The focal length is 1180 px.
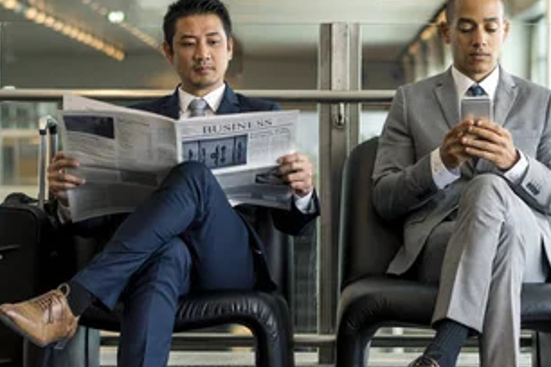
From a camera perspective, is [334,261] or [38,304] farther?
[334,261]

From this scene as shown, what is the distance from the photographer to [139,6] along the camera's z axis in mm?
15411

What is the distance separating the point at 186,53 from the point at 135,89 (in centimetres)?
46

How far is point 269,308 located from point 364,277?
40cm

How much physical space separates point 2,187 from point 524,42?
6.19 feet

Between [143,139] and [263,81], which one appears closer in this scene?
[143,139]

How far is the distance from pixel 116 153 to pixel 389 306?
2.69 feet

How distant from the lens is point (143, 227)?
2.97m

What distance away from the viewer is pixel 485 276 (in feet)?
9.72

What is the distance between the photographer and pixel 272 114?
3.07 meters

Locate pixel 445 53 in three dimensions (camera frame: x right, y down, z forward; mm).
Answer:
(555, -426, 3847)

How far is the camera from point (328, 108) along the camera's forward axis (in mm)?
3813

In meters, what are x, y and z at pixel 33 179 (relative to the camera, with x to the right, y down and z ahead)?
(-0.78, -0.01, 3.85)

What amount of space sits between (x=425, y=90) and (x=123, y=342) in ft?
3.92

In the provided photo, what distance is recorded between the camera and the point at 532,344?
3689 mm

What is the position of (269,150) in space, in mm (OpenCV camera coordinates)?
(-17, -89, 3155)

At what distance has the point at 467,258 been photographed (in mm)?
2965

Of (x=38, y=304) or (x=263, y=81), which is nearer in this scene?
(x=38, y=304)

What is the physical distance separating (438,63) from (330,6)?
12161 mm

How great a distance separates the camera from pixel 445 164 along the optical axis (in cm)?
317

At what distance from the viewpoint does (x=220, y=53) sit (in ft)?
11.2
